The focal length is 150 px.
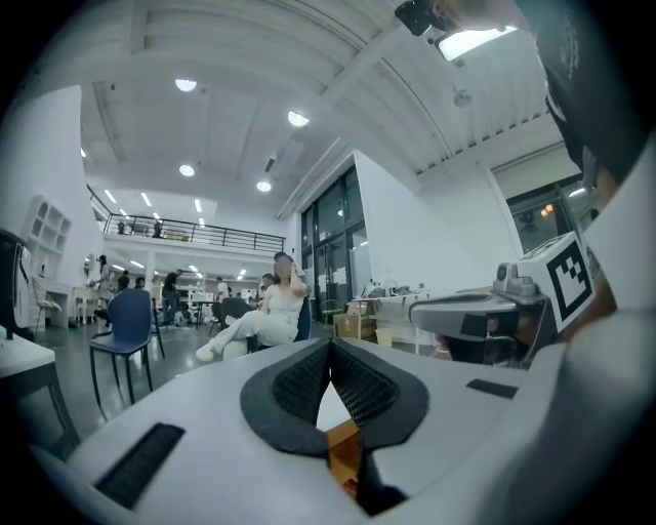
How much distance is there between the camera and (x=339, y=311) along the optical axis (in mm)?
3341

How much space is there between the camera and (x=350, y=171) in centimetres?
412.0

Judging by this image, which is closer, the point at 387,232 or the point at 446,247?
the point at 446,247

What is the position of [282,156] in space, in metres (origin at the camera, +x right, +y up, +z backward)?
(-1.420, 3.197, -4.088)

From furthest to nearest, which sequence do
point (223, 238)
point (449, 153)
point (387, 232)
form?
point (223, 238) → point (387, 232) → point (449, 153)

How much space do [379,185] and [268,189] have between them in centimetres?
389.3

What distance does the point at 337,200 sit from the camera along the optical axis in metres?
4.479

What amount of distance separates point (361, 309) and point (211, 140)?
591.8 cm

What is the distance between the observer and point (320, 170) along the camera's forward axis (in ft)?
14.340

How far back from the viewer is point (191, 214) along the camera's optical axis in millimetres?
4507

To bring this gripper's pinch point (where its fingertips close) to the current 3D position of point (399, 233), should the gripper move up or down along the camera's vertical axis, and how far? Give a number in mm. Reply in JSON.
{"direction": "up", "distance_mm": 546}

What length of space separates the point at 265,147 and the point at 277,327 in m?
5.019

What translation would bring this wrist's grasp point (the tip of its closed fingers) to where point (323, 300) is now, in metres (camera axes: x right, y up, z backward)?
(-0.177, -1.127, -4.397)

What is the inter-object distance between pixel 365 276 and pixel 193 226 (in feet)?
19.713

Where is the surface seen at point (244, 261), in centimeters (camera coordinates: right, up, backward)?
(-309.0, -2.7, -525.3)

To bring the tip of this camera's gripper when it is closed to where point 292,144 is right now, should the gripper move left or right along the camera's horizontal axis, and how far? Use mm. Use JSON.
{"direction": "left", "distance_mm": 1033}

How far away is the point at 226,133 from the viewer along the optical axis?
3.127m

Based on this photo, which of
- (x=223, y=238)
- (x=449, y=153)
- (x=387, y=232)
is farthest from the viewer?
(x=223, y=238)

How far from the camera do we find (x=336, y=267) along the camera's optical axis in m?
4.240

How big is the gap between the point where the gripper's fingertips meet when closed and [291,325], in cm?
114.6

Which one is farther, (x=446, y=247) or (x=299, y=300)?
(x=446, y=247)

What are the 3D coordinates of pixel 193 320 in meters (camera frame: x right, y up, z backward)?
(-3.835, -1.676, -3.390)

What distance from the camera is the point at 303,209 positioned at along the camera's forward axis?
18.930ft

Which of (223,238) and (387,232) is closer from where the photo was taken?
(387,232)

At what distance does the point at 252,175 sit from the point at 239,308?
5060mm

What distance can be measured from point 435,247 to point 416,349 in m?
1.461

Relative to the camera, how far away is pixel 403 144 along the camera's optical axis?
1.659 meters
